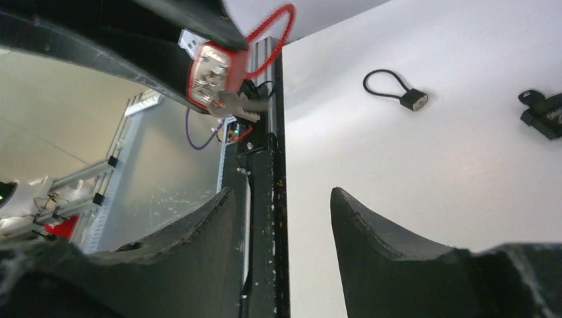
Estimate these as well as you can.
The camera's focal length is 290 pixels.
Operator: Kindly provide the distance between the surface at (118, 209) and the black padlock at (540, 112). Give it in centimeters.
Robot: 84.2
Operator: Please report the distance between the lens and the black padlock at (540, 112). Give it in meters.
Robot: 0.373
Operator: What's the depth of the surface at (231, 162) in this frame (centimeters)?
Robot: 61.1
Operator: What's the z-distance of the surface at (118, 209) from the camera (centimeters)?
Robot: 70.5
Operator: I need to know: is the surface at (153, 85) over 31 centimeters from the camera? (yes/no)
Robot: no
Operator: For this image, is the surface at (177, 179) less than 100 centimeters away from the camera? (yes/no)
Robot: yes
